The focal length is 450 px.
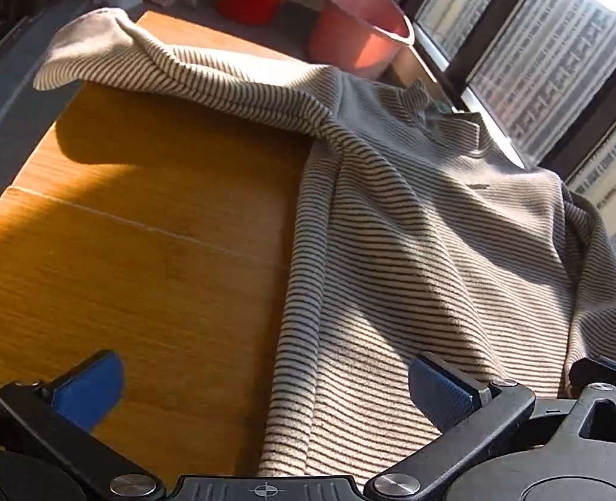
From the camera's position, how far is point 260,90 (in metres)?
0.285

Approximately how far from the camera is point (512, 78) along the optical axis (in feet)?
4.694

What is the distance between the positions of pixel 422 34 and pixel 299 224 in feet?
6.752

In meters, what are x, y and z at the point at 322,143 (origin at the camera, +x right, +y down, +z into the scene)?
(0.011, -0.075, 0.307)

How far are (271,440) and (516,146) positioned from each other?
1494 mm

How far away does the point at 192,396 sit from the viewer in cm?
17.0

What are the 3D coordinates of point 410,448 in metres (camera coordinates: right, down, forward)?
(0.049, 0.091, 0.188)

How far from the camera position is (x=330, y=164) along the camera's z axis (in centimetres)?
29.4

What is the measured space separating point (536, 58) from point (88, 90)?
1526mm

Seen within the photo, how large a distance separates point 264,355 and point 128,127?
164 millimetres

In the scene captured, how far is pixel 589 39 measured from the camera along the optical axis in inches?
42.65

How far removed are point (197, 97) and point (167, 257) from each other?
123mm

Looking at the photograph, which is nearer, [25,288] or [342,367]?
[25,288]

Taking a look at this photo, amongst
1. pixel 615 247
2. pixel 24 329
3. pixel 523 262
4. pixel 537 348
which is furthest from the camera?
pixel 615 247

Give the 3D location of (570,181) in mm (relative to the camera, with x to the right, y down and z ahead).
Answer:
(782, -198, 1146)

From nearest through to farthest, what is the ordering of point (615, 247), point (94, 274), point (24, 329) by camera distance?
point (24, 329) < point (94, 274) < point (615, 247)

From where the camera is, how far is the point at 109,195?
0.215m

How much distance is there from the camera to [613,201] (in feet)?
3.284

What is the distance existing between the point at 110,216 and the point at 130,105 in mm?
103

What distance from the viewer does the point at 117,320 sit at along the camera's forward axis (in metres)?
0.175

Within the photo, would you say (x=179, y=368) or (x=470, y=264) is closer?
(x=179, y=368)

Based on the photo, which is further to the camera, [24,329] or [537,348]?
[537,348]

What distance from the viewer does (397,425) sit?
194 millimetres
